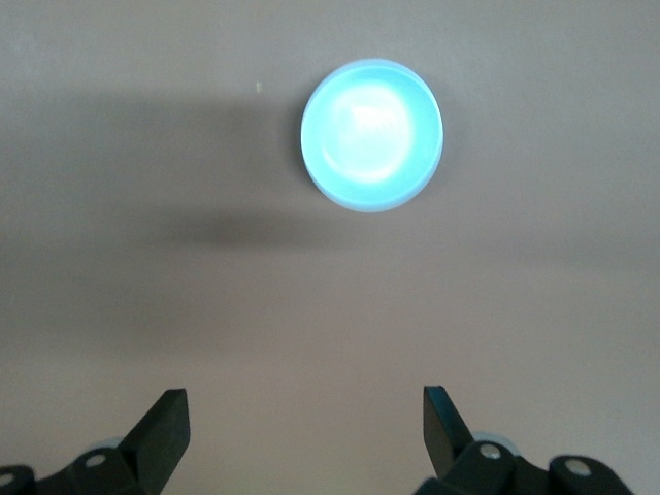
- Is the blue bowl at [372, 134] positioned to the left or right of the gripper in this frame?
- Right.
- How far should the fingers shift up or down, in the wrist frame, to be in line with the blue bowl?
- Up by 141 mm.
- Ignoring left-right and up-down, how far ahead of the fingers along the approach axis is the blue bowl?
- 224 mm.
